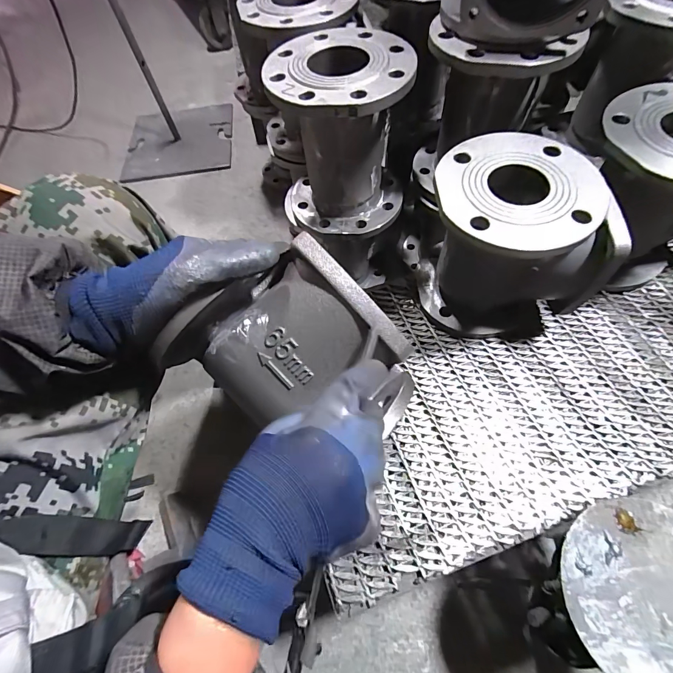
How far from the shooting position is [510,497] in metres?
0.419

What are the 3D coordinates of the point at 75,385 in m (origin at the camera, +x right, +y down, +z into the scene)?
(-0.236, 0.044, 0.323)

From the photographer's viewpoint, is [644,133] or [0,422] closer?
[0,422]

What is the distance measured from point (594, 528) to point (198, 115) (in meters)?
1.487

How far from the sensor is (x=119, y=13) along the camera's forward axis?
0.945 m

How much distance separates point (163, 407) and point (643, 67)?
0.965 meters

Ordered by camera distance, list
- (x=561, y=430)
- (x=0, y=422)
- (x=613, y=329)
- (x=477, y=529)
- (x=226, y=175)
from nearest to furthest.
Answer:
1. (x=0, y=422)
2. (x=477, y=529)
3. (x=561, y=430)
4. (x=613, y=329)
5. (x=226, y=175)

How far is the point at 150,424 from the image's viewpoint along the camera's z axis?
2.299ft

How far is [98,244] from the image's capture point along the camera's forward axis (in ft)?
1.019

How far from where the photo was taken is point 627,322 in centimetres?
50.9

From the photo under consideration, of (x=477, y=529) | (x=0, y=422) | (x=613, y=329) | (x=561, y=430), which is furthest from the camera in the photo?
(x=613, y=329)

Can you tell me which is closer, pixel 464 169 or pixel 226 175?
pixel 464 169

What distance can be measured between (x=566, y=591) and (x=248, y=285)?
1.381ft

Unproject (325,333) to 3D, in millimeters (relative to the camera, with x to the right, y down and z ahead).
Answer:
(-10, -3, 310)

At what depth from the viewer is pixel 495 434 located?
457 millimetres

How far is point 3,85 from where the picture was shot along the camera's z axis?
1.538 metres

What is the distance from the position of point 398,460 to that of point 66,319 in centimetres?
37.5

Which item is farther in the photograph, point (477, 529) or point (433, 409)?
point (433, 409)

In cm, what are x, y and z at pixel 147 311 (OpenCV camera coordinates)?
(-14.4, -1.9, 27.1)

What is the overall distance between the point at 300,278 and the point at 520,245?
0.725ft

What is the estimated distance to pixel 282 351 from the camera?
0.316 m

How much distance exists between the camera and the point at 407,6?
54.4cm

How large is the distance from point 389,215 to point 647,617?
0.574m
